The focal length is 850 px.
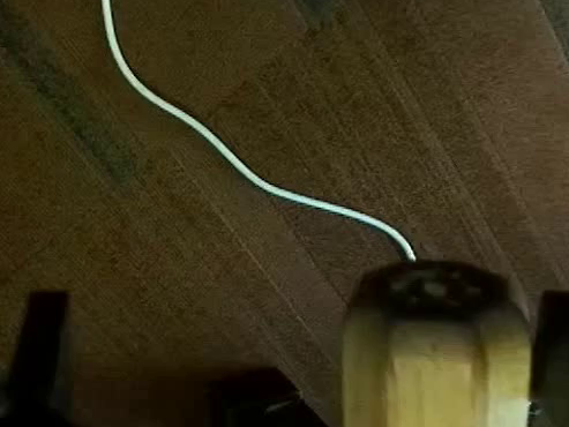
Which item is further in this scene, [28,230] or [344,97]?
[344,97]

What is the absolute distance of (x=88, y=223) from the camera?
3.338 feet

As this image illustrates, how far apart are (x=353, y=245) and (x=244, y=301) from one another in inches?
6.87

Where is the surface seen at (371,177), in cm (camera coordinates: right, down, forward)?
(11.3, -4.9, 118.4)

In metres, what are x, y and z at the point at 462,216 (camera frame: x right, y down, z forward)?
(0.248, 0.005, 1.276)

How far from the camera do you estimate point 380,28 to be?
112.2 centimetres

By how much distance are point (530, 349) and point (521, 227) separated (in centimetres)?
120.1

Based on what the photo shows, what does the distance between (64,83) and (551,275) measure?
823mm

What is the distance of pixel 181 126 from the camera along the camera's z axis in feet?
3.398

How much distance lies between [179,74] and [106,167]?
0.469ft

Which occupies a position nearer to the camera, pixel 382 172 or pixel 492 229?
pixel 382 172

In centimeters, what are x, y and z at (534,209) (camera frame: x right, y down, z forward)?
(36.1, -0.5, 133.3)

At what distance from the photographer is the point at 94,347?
1.070 m

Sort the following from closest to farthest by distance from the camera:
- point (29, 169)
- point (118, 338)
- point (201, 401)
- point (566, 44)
point (29, 169) → point (118, 338) → point (201, 401) → point (566, 44)

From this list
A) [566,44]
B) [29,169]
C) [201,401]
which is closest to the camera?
[29,169]

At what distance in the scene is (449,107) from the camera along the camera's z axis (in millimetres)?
1207

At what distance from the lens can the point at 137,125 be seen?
3.312ft

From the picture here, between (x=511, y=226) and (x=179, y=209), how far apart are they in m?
0.526

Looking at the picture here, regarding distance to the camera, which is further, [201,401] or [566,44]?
[566,44]

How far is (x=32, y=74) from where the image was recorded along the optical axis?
935 mm

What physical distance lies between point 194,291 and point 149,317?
69mm

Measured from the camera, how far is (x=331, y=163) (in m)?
1.149

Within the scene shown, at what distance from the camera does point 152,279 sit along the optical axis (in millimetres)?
1080
